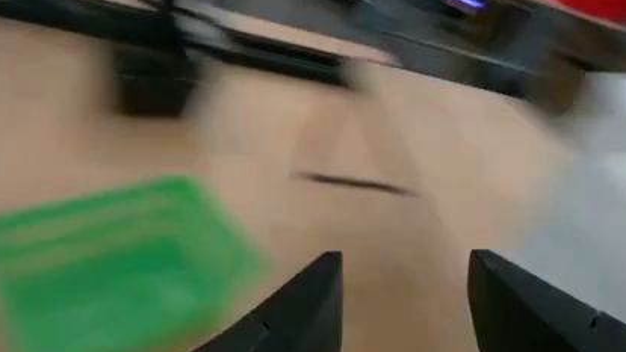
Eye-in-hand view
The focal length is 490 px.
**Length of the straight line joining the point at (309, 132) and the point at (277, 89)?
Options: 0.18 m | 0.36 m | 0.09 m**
0.09 m

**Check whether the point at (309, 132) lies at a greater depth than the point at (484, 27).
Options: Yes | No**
No

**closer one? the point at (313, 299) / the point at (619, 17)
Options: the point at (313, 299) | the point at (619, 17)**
the point at (313, 299)

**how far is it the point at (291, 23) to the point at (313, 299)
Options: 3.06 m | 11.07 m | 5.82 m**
3.06 m

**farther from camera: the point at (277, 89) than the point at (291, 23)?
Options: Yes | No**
No

